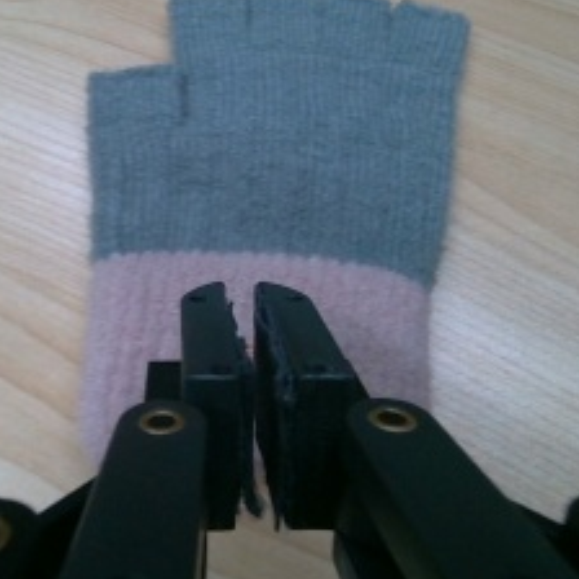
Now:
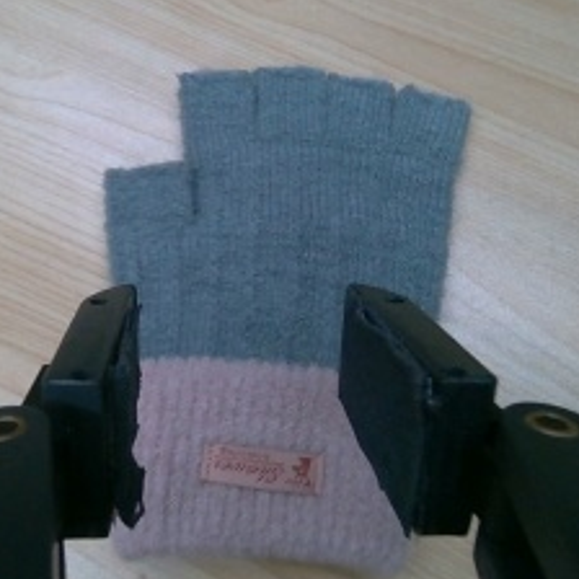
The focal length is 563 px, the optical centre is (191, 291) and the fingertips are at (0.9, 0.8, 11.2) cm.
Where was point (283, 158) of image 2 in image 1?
[277, 63]
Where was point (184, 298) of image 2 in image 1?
[172, 197]
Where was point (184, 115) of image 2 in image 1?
[173, 24]
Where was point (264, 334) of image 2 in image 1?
[260, 227]
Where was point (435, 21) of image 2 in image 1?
out of view
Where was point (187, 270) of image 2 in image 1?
[175, 169]
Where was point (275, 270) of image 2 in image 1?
[271, 163]
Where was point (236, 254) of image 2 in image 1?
[228, 152]
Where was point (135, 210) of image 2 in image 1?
[120, 111]
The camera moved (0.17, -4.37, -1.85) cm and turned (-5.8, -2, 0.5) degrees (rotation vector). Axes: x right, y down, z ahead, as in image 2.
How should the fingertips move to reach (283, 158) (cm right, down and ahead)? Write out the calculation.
Same point in image 1: (277, 63)
Lens distortion: small
Corrected for the turn = (277, 63) rotated by (5.8, 2, -0.5) degrees = (300, -9)
Parallax in y = -9 - 158 = -167 px
Pixels from centre = -9 - 291 = -300 px
Depth = (focal length * move down - pixels from centre * move ahead) / parallax = (563 * (-4.37) - (-300) * (-1.85)) / (-167) = (-2460.31 - 555) / (-167) = -3015.31 / (-167) = 18.1 cm
Right of the camera = (x - centre x) * depth / focal length = (283 - 191) * 18.1 / 563 = 3.0 cm
Down from the camera = (y - centre y) * depth / focal length = (158 - 291) * 18.1 / 563 = -4.3 cm
From the fingertips = (right, down, depth) - fingertips = (3.0, -4.3, 18.1) - (0.9, 0.8, 11.2) = (2.1, -5.1, 6.9) cm
Between the fingers? no
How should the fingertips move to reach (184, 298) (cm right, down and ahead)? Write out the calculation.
Same point in image 1: (172, 197)
Lens distortion: small
Corrected for the turn = (172, 197) rotated by (5.8, 2, -0.5) degrees = (190, 137)
Parallax in y = 137 - 298 = -161 px
Pixels from centre = 137 - 291 = -154 px
Depth = (focal length * move down - pixels from centre * move ahead) / parallax = (563 * (-4.37) - (-154) * (-1.85)) / (-161) = (-2460.31 - 284.9) / (-161) = -2745.21 / (-161) = 17.1 cm
Right of the camera = (x - centre x) * depth / focal length = (184 - 191) * 17.1 / 563 = -0.2 cm
Down from the camera = (y - centre y) * depth / focal length = (298 - 291) * 17.1 / 563 = 0.2 cm
From the fingertips = (right, down, depth) - fingertips = (-0.2, 0.2, 17.1) - (0.9, 0.8, 11.2) = (-1.1, -0.6, 5.9) cm
Between the fingers? no
